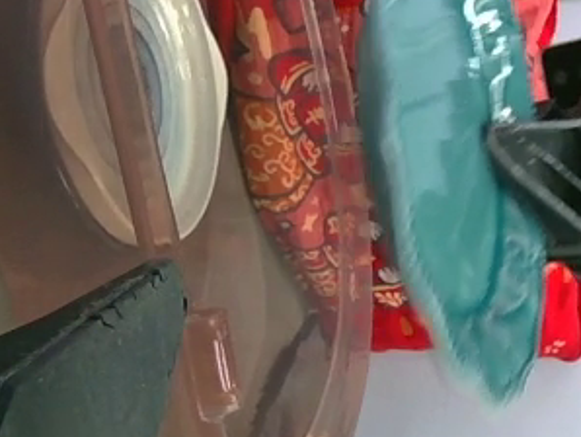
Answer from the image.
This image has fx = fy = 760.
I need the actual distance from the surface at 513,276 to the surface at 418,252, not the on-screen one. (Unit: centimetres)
7.4 cm.

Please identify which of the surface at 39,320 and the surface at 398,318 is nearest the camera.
The surface at 39,320.

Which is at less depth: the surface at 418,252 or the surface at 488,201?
The surface at 418,252.

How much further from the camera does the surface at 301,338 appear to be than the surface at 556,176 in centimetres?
42.8 cm.

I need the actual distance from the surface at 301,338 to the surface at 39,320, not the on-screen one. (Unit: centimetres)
67.8 cm.

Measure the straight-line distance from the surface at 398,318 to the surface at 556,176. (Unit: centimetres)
47.0 cm.

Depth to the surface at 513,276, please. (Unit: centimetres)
33.3 cm.

